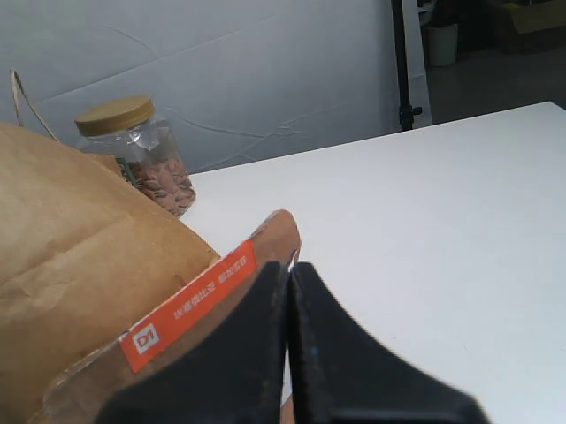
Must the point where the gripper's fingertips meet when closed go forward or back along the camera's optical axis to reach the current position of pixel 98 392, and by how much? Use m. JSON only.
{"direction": "forward", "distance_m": 0.039}

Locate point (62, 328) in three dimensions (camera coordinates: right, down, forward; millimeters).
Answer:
(-134, 82, 269)

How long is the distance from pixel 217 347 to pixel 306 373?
1.6cm

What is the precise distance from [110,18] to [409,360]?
32.80 inches

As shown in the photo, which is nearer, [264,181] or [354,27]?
[264,181]

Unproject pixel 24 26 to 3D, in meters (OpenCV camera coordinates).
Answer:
(-0.506, -0.329, 0.863)

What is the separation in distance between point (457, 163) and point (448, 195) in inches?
3.19

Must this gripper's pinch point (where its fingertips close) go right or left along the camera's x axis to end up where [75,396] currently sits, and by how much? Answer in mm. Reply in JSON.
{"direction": "left", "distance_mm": 74}

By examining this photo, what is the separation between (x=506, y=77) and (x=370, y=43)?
2492mm

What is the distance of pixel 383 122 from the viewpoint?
974mm

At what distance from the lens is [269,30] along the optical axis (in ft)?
2.885

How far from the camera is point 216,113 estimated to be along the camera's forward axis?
0.957 metres

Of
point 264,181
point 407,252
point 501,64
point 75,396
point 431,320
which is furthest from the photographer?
point 501,64

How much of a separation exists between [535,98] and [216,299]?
2.863m

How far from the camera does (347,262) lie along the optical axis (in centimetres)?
44.1

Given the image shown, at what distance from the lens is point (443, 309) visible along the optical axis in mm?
363

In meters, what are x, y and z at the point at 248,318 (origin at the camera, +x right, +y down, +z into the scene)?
(-0.007, 0.024, 0.084)

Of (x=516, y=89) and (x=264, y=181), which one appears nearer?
(x=264, y=181)

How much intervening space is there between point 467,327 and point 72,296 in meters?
0.287

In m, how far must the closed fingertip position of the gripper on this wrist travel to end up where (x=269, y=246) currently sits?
0.099

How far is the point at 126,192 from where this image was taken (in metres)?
0.387

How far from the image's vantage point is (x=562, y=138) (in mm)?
568

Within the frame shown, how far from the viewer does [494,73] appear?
120.61 inches

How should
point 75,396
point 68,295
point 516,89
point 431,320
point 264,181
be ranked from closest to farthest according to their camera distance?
point 75,396
point 68,295
point 431,320
point 264,181
point 516,89

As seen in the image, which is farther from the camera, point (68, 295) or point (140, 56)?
point (140, 56)

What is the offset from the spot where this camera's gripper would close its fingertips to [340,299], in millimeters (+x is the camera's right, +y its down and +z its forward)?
(52, 62, 277)

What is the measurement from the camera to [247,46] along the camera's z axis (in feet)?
2.928
